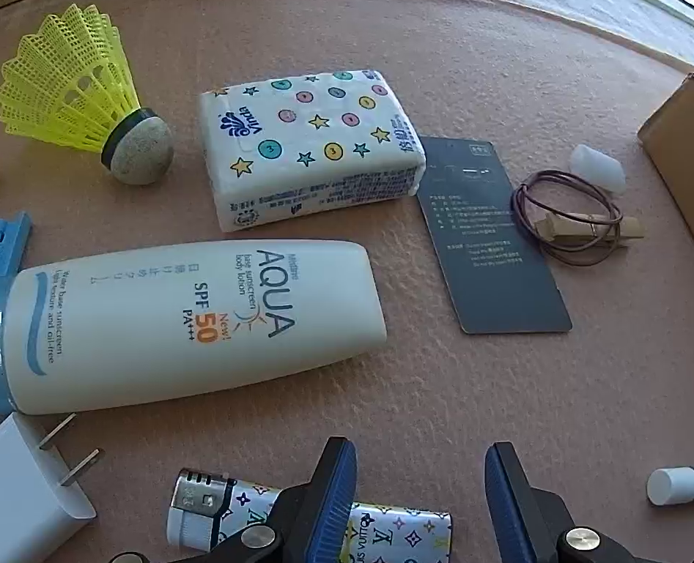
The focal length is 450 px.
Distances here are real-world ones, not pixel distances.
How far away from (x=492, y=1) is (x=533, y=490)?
334mm

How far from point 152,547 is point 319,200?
4.94 inches

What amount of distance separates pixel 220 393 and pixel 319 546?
0.067 m

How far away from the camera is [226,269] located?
4.89 inches

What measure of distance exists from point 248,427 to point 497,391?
0.085m

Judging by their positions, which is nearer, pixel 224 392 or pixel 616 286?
pixel 224 392

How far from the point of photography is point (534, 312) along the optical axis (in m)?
0.164

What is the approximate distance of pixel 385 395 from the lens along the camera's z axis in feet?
0.462

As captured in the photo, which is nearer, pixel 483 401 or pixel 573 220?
pixel 483 401

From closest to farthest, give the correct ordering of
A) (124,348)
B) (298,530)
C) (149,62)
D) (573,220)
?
(298,530) < (124,348) < (573,220) < (149,62)

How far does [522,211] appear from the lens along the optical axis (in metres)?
0.185

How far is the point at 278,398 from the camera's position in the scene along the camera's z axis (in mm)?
135

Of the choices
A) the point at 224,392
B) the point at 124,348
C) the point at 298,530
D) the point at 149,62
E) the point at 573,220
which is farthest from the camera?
the point at 149,62

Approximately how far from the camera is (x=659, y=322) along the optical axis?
177 mm

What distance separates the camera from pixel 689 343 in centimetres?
17.5

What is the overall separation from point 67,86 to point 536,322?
200mm

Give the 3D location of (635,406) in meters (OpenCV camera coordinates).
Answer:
(0.118, 0.050, 0.154)

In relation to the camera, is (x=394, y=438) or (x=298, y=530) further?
(x=394, y=438)

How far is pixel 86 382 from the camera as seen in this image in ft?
0.344

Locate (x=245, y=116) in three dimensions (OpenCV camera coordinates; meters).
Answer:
(-0.036, -0.057, 0.147)

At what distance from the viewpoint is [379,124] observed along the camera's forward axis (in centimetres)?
15.6

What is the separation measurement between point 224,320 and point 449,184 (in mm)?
113

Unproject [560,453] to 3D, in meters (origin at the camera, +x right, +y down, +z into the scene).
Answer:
(0.076, 0.061, 0.140)
